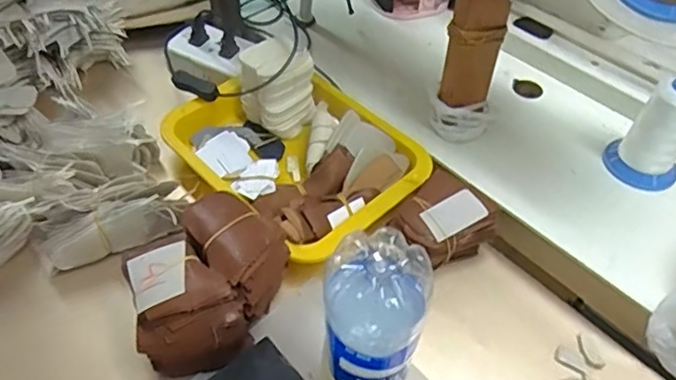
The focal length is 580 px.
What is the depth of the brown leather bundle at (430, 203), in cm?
54.9
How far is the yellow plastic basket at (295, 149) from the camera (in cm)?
63.4
